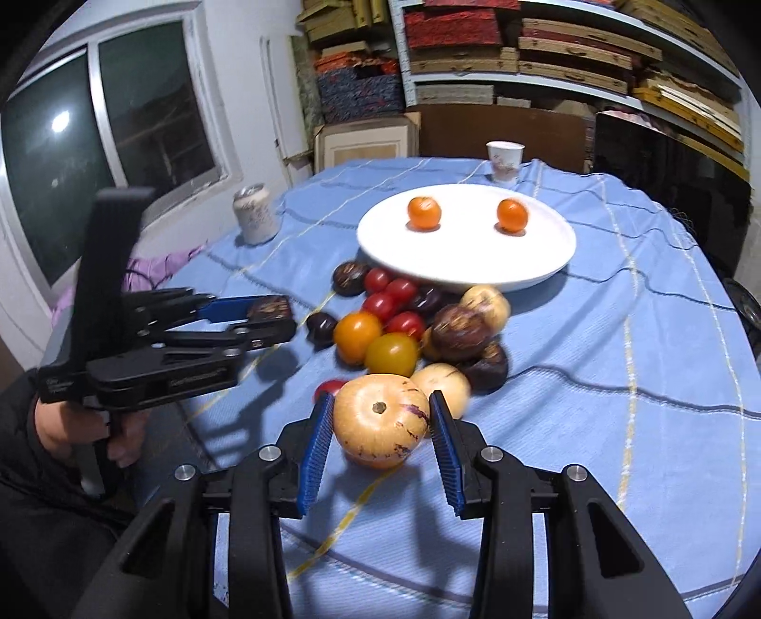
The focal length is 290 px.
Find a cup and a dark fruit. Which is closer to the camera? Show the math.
Cup: at (505, 155), depth ≈ 46.0 cm
Dark fruit: at (461, 332), depth ≈ 18.4 cm
Depths: 18.4 < 46.0
Closer to the camera: dark fruit
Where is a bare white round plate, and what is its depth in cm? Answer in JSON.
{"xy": [461, 254], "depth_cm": 31.5}
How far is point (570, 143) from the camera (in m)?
0.937
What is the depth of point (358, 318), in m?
0.219
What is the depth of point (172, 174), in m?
1.012
